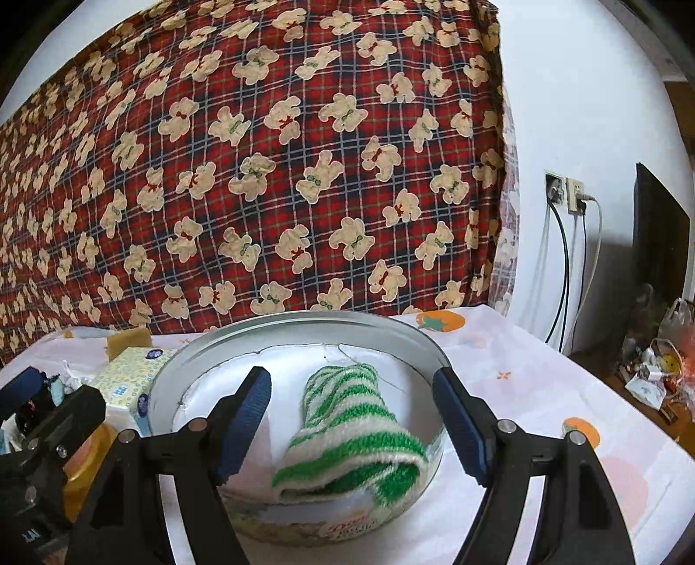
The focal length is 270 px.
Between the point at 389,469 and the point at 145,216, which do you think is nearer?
the point at 389,469

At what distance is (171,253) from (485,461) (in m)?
0.476

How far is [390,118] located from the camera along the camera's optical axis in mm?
379

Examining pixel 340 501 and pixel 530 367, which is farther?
pixel 530 367

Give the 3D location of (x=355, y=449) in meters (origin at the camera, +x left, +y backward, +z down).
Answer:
(-0.003, -0.092, 0.066)

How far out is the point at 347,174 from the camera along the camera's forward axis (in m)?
0.397

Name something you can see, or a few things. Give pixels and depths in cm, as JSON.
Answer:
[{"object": "table", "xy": [522, 391], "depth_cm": 23.9}, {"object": "round tin", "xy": [298, 324], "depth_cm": 34.8}, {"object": "green-striped sock", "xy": [352, 431], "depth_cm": 10.6}, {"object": "plaid drape", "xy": [260, 173], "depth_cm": 37.0}, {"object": "tablecloth", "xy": [543, 391], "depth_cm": 23.0}]

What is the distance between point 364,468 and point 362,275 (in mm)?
383

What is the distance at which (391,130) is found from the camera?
15.23 inches

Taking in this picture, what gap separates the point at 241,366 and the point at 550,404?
369 millimetres

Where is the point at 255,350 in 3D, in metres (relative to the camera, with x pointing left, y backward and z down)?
(0.123, -0.332, 0.089)

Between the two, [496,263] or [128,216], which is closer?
[128,216]

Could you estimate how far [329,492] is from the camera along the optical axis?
0.088m

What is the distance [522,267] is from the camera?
1.676 ft

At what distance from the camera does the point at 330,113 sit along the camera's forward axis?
361 millimetres

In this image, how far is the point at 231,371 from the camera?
0.292 metres

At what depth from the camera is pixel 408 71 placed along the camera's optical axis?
35.0 centimetres

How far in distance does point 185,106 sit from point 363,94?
29.3 centimetres
